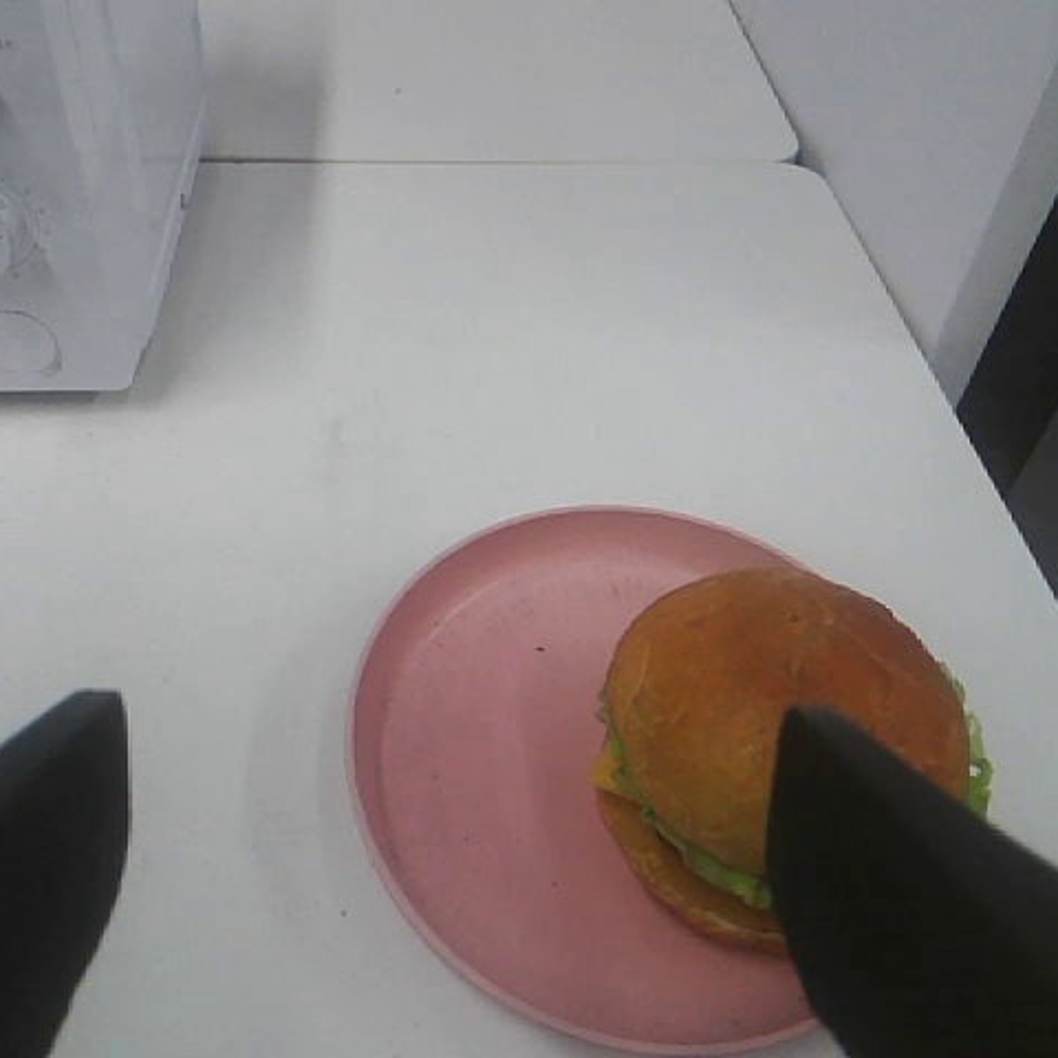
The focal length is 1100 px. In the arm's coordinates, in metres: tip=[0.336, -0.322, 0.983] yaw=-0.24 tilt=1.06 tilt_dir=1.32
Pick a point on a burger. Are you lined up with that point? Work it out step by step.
Burger: at (752, 673)
Spot straight below the gripper: below the image
Offset right in the image ≈ 0.088 m
Offset up in the image ≈ 0.102 m
Image right, in the arm's axes = (cos(yaw), sin(yaw)) = (cos(-0.24), sin(-0.24)) = (0.971, -0.238)
Image up, in the arm's axes = (-sin(yaw), cos(yaw)) = (0.238, 0.971)
Move = offset right × image right + offset up × image up = 0.088 × (0.971, -0.238) + 0.102 × (0.238, 0.971) = (0.110, 0.078) m
Goal = tip + move = (0.336, -0.322) + (0.110, 0.078) = (0.446, -0.244) m
Distance to move = √(0.110² + 0.078²) = 0.135 m
Lined up (within 0.02 m)? 0.135 ≥ 0.02, so no
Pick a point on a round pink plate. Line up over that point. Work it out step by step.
Round pink plate: at (477, 706)
Spot straight below the gripper: below the image
Offset right in the image ≈ 0.019 m
Offset up in the image ≈ 0.146 m
Image right, in the arm's axes = (cos(yaw), sin(yaw)) = (cos(-0.24), sin(-0.24)) = (0.971, -0.238)
Image up, in the arm's axes = (-sin(yaw), cos(yaw)) = (0.238, 0.971)
Move = offset right × image right + offset up × image up = 0.019 × (0.971, -0.238) + 0.146 × (0.238, 0.971) = (0.053, 0.137) m
Goal = tip + move = (0.336, -0.322) + (0.053, 0.137) = (0.389, -0.185) m
Distance to move = √(0.053² + 0.137²) = 0.147 m
Lined up to begin with (within 0.02 m)? 0.147 ≥ 0.02, so no
